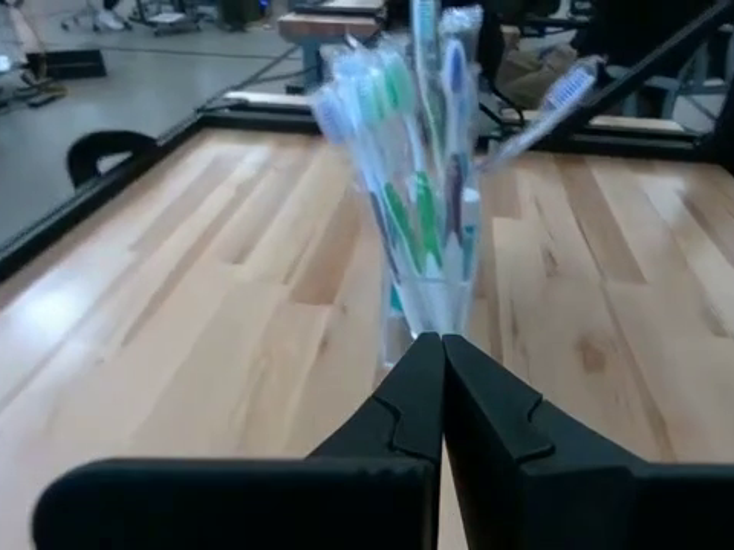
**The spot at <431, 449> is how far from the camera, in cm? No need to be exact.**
6 cm

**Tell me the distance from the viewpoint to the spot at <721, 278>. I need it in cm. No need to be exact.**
43 cm

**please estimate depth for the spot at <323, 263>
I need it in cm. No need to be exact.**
45 cm

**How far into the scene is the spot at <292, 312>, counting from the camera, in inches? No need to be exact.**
16 in

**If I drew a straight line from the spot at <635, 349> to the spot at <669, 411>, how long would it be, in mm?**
59 mm

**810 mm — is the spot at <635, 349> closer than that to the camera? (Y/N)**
Y

